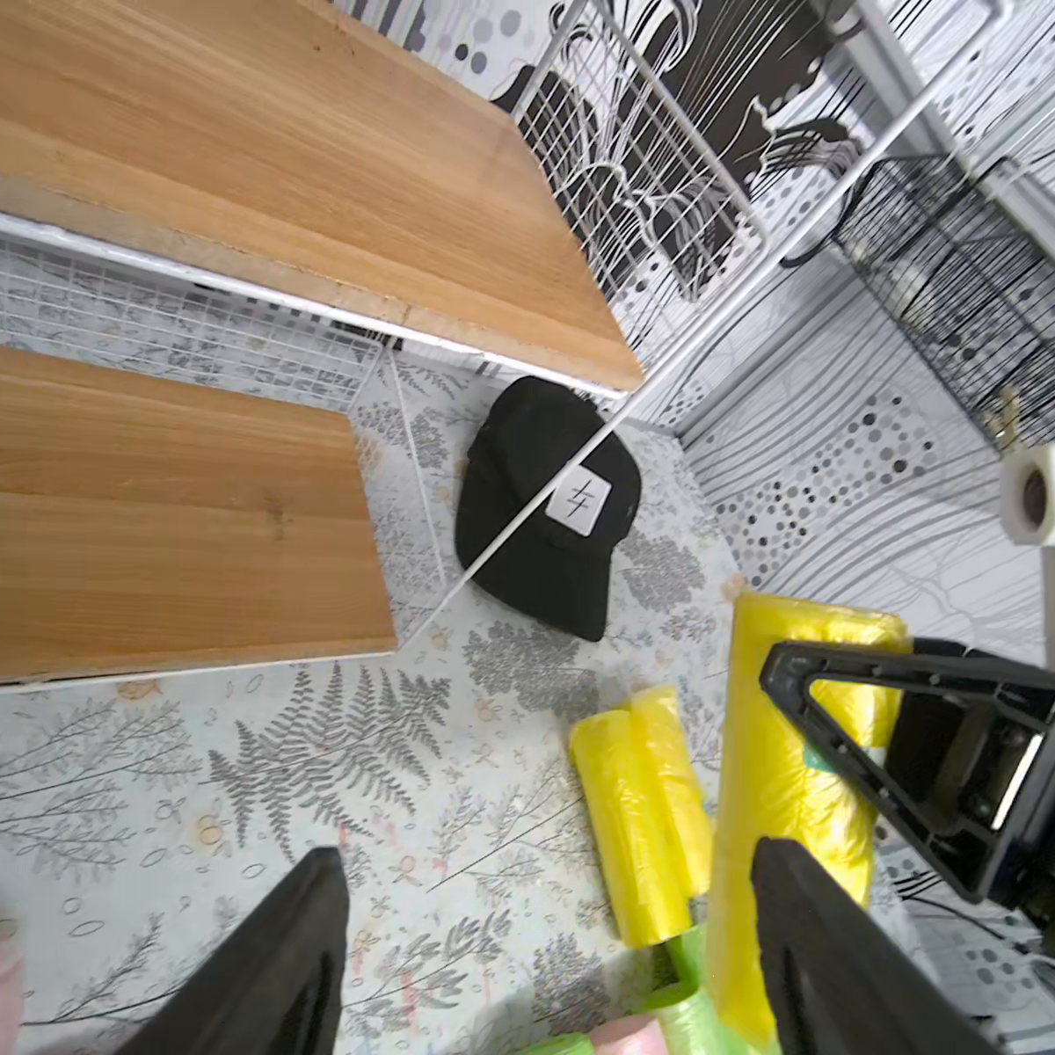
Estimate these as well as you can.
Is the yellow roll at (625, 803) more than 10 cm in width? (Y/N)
N
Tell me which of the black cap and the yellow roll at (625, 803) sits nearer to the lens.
the yellow roll
